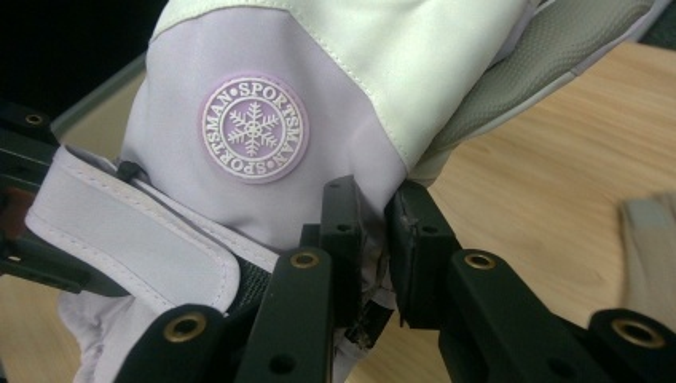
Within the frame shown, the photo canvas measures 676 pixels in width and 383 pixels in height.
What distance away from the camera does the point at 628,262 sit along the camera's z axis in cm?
23.8

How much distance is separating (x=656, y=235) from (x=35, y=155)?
36.3 cm

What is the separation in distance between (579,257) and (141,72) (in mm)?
425

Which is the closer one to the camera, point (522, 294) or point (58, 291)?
point (522, 294)

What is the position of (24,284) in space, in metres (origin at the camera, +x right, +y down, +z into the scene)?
(-0.291, 0.087, 0.321)

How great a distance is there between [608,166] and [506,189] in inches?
3.23

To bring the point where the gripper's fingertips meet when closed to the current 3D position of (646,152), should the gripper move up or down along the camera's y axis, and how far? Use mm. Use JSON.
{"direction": "up", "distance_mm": 38}

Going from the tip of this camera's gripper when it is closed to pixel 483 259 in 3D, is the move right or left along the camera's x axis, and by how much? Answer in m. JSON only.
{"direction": "right", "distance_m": 0.022}

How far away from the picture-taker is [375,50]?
8.2 cm

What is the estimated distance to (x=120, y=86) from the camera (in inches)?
13.57

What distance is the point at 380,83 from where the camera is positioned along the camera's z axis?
8.3cm

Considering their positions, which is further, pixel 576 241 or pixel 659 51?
pixel 659 51

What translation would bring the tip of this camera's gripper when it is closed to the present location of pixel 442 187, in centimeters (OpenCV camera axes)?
(8.2, -1.0, 18.7)

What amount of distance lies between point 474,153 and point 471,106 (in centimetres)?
22.7

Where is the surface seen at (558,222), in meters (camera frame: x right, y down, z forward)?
(0.169, 0.024, 0.263)

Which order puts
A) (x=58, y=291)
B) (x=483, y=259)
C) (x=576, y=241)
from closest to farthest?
1. (x=483, y=259)
2. (x=576, y=241)
3. (x=58, y=291)

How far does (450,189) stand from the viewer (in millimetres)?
297

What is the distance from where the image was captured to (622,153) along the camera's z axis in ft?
0.924

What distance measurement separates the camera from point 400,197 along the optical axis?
0.093 metres

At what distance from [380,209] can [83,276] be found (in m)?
0.089

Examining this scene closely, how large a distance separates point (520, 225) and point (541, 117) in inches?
4.61

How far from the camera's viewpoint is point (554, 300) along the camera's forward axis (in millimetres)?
235

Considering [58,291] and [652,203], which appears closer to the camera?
[652,203]

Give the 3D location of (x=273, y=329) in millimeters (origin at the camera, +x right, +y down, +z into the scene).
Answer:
(-10, 21, 53)

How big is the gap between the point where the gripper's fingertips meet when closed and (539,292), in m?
0.194

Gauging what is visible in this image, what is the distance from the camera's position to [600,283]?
0.235 meters

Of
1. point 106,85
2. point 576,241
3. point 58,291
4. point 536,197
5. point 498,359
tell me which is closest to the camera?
point 498,359
